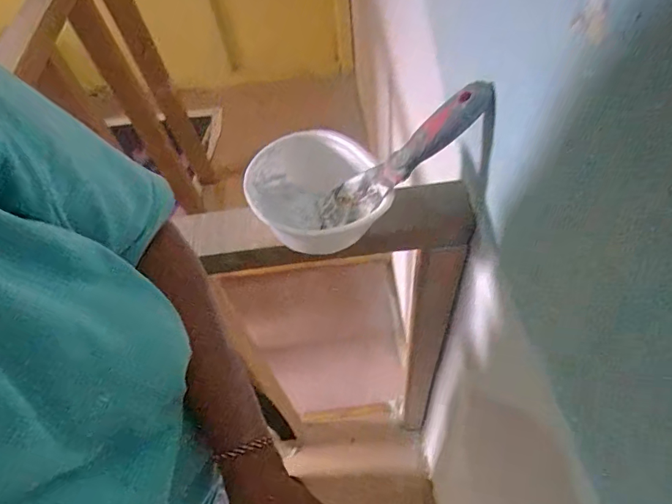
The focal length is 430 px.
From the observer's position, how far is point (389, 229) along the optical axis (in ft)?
1.722

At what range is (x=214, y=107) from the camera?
6.480ft

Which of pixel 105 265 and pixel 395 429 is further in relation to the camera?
pixel 395 429

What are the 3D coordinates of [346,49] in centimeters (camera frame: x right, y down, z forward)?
(5.0, -96.6, 207.0)

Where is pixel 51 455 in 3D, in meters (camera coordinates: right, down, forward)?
(-0.128, 0.092, 0.195)

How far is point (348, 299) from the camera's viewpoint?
145.7 cm

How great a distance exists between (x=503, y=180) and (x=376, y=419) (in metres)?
0.815

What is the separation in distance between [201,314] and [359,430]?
1044mm

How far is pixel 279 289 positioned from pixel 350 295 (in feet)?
0.853

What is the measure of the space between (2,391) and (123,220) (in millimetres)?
137

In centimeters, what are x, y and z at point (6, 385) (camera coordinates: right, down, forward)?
(-13.6, 5.5, 18.0)

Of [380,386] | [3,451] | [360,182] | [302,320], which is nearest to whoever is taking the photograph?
[3,451]

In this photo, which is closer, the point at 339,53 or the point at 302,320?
the point at 302,320

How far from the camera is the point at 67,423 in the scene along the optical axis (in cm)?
20.3

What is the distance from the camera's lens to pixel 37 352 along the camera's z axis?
0.634 feet

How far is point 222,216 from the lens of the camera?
46.9cm

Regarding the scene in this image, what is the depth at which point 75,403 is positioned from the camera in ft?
0.679

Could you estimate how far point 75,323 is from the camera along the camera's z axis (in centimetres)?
21.2

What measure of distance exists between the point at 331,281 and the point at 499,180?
89.8 centimetres

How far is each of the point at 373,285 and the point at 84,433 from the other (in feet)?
4.049

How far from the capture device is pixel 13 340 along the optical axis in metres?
0.185

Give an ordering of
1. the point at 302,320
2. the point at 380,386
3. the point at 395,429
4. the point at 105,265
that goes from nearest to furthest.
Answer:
the point at 105,265
the point at 395,429
the point at 380,386
the point at 302,320

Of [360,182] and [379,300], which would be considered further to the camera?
[379,300]
